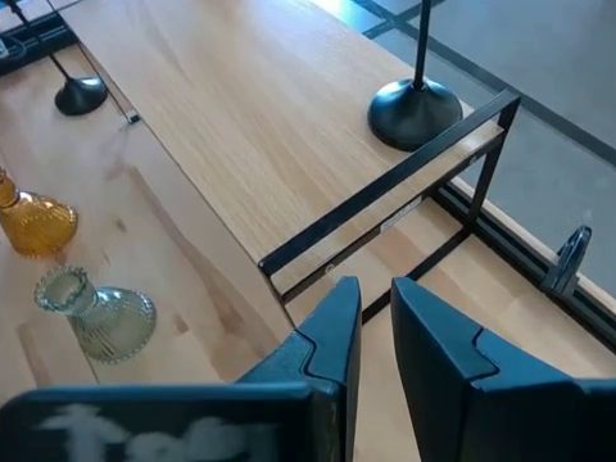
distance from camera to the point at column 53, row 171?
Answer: 53.3 centimetres
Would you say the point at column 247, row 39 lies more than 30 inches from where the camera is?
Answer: no
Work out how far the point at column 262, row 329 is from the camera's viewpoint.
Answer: 39.0 centimetres
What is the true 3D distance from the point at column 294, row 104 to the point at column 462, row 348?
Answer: 28.8 centimetres
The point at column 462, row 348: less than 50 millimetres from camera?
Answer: no
